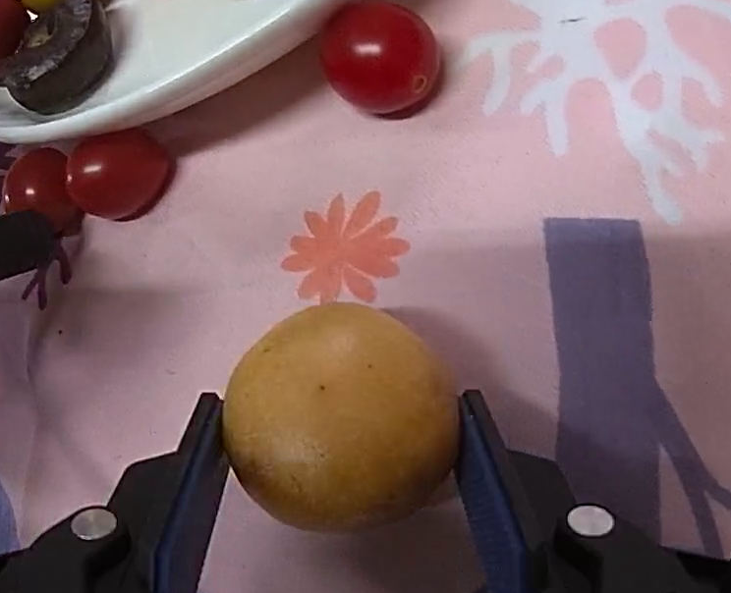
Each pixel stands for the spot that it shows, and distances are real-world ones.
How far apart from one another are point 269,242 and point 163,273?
3.6 cm

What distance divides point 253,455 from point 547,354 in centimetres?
6.7

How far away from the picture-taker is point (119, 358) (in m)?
0.169

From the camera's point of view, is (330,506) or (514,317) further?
(514,317)

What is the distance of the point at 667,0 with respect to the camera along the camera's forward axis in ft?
0.449

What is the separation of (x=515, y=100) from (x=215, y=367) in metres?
0.106

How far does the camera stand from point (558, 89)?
0.473 ft

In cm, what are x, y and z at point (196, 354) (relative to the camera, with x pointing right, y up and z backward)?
(-4.6, -1.6, -16.1)

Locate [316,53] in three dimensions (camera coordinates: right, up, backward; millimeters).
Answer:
(-15, 74, -174)

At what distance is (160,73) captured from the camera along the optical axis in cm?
18.5

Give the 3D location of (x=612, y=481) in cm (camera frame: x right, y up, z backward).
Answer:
(5.3, -4.1, -11.9)

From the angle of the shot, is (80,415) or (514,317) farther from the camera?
(80,415)

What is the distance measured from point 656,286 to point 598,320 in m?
0.016

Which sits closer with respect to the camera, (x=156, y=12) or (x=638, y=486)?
(x=638, y=486)

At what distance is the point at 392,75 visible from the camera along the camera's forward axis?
14.4 cm

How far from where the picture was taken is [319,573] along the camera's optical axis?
0.443ft

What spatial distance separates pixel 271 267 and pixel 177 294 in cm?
3.1

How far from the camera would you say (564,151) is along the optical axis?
0.140 meters

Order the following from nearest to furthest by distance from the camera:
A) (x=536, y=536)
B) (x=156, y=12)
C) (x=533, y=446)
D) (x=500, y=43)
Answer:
(x=536, y=536), (x=533, y=446), (x=500, y=43), (x=156, y=12)

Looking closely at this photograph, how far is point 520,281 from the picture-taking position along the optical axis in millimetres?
137

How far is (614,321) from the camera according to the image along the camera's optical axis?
12.7 cm

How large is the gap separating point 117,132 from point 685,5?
0.170 meters

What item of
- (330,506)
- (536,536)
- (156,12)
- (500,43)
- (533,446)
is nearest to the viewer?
(536,536)
